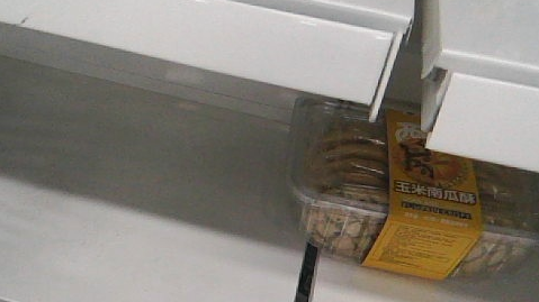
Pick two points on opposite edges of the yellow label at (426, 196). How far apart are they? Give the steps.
True size: about 6.9 cm
Endpoints: (389, 191), (478, 204)
Size in pixels = sqrt((478 - 389)^2 + (204 - 191)^2) = 90 px
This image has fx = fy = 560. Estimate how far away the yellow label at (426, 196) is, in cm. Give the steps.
Depth = focal length * true size / size in pixels = 560 * 6.9 / 90 = 42.9 cm
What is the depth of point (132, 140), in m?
0.61
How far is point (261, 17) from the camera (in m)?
0.22
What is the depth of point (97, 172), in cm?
57.0
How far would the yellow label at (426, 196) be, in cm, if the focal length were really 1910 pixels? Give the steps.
Depth = focal length * true size / size in pixels = 1910 * 6.9 / 90 = 146.4 cm
